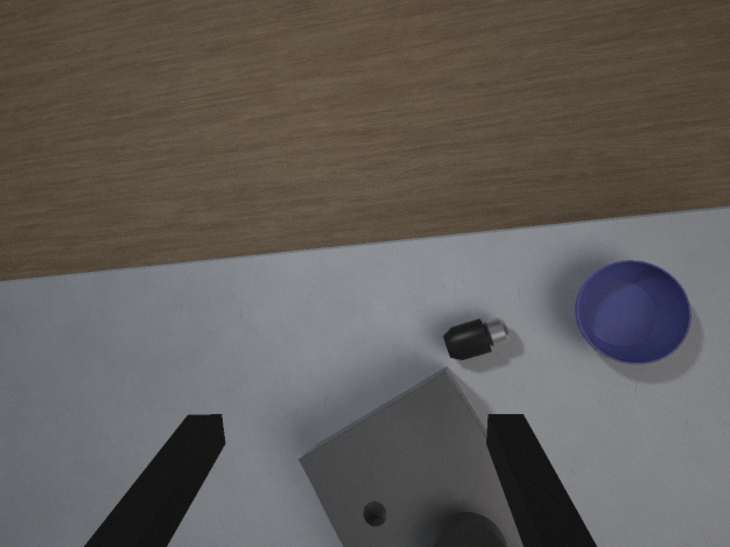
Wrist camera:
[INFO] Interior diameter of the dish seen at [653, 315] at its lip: 6.1 centimetres
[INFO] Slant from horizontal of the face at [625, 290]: 0 degrees
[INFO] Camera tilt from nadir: 14 degrees
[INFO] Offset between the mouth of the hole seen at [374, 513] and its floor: 1.4 centimetres
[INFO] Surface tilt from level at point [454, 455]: 0 degrees
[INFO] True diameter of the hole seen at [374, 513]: 1.4 centimetres
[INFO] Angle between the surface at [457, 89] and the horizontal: 0 degrees
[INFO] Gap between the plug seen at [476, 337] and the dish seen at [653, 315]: 4.2 centimetres
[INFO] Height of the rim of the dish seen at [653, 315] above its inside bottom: 2.0 centimetres
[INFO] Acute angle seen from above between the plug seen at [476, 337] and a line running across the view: 17 degrees
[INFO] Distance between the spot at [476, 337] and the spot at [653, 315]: 11.6 centimetres
